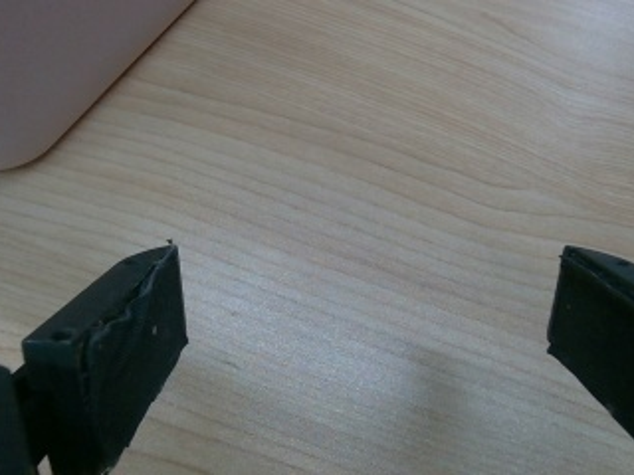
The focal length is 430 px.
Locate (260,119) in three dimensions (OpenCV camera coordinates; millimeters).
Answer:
(-21, -45, 165)

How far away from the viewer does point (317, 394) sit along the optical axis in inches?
4.80

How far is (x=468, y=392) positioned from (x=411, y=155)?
8.6cm

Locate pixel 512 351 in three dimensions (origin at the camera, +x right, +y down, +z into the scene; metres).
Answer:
(0.060, 0.035, 0.131)

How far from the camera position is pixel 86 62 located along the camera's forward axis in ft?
0.49

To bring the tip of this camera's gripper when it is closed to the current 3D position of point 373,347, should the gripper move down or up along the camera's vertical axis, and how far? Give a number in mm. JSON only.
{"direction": "down", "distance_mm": 27}

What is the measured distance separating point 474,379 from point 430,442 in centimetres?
2.3

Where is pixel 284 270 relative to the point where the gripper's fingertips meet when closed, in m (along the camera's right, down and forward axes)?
(-0.022, 0.004, 0.026)

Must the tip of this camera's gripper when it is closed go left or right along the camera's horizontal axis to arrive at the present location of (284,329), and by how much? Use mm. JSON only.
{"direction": "left", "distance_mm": 21}

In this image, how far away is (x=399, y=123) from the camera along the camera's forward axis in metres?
0.17

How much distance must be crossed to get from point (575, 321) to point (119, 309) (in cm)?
8.4

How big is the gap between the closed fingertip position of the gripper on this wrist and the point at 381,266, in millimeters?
30

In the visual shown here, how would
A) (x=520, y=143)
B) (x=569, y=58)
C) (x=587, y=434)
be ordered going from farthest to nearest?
(x=569, y=58) → (x=520, y=143) → (x=587, y=434)

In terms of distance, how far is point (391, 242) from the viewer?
14.5 centimetres

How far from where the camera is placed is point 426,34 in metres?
0.19

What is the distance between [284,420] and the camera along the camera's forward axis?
4.65 inches

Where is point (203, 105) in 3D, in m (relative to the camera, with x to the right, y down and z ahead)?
(-0.044, -0.051, 0.166)

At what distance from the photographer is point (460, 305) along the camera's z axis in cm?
13.7

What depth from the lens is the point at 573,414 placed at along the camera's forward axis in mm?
124

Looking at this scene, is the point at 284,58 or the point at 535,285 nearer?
the point at 535,285

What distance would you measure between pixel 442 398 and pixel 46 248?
12.9 cm

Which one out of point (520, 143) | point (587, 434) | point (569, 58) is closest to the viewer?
point (587, 434)

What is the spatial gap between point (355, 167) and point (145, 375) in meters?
0.11

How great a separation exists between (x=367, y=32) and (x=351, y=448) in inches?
6.60

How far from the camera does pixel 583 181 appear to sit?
6.39 inches

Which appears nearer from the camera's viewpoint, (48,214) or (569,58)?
(48,214)

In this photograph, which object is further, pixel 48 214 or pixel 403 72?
pixel 403 72
